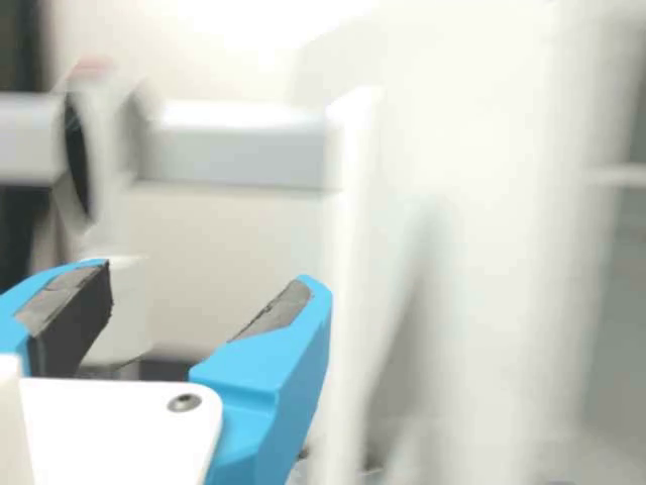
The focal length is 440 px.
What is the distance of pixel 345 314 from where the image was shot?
24.9 cm

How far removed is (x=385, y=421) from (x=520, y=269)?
0.629 ft

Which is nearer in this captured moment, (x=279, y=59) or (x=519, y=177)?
(x=519, y=177)

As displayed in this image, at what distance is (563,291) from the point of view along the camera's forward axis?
0.231 meters

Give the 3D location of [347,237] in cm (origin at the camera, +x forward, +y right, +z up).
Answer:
(25.3, 1.2, 0.3)

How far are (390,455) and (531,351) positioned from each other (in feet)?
0.582

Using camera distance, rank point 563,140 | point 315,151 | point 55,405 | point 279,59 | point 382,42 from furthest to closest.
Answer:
point 279,59, point 382,42, point 315,151, point 563,140, point 55,405

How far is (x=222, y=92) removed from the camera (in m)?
1.039

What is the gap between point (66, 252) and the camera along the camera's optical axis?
109.4cm

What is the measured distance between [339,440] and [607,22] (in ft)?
0.816

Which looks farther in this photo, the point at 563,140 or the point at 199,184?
the point at 199,184

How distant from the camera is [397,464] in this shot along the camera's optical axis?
352mm

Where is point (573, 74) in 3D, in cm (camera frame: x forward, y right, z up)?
(20.8, 11.5, 7.9)

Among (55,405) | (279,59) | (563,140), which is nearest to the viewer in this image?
(55,405)

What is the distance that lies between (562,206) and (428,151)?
10.4cm

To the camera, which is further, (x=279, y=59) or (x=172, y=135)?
(x=279, y=59)

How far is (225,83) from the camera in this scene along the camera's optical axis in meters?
1.036

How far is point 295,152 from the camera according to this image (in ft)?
0.858

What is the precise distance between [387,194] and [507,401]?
169 millimetres

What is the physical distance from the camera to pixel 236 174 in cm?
26.7

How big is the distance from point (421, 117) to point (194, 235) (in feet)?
2.877

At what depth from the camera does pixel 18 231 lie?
1.053 metres

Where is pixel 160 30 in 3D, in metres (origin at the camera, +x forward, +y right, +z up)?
(1.042, -0.389, 0.496)
